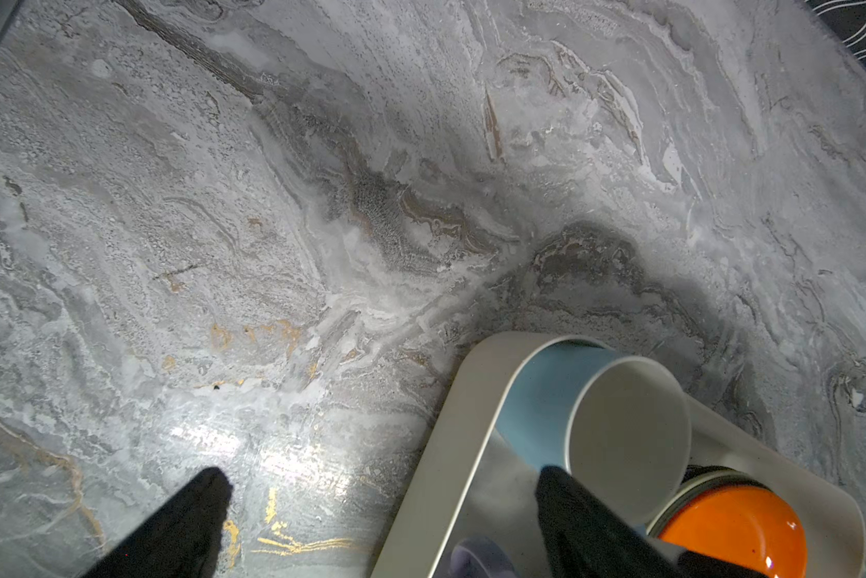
How far to go forward till I'm level with the light blue mug at 541,397 in centimeters?
8.2 centimeters
Need to know: does aligning with the orange plate at 740,537 require a leftward move of the jaws? Answer yes or no.
No
Should you shift left or right to be lined up with the light blue mug at 541,397?
Right
Would the hand remain short of the orange plate at 740,537 following a 30 centimeters forward move along its axis? Answer yes or no.
No
Hand frame: the orange plate at 740,537's up/down offset from the tool axis in centimeters?
Down 21.6 centimeters
